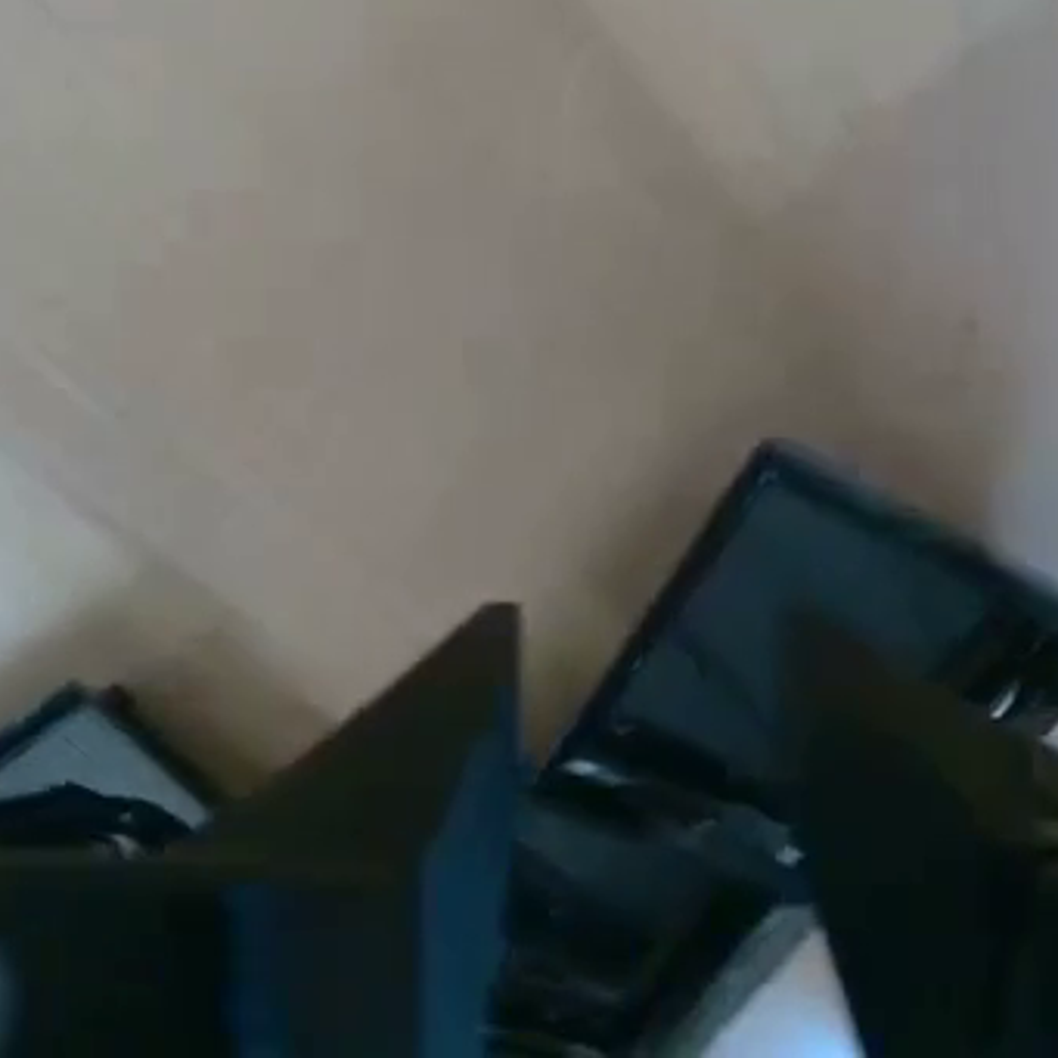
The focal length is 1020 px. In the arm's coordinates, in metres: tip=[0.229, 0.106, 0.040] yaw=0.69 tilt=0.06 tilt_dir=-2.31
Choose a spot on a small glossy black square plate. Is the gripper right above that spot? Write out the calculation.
Small glossy black square plate: pixel (829, 671)
Spot straight below the gripper: (649, 621)
Offset right in the picture ≈ 0.015 m
Offset up in the picture ≈ 0.010 m (as if seen from straight overhead; perspective puts the point's pixel below the landing spot)
Picture right, in the arm's axes = (cos(yaw), sin(yaw)) = (cos(0.69), sin(0.69)) = (0.771, 0.637)
Picture up, in the arm's axes = (-sin(yaw), cos(yaw)) = (-0.637, 0.771)
Move = offset right * picture right + offset up * picture up = 0.015 * (0.771, 0.637) + 0.010 * (-0.637, 0.771) = (0.005, 0.017) m
Target = tip + move = (0.229, 0.106) + (0.005, 0.017) = (0.234, 0.123) m
Distance to move = sqrt(0.005^2 + 0.017^2) = 0.018 m
Lined up (within 0.02 m)? 0.018 < 0.02, so yes
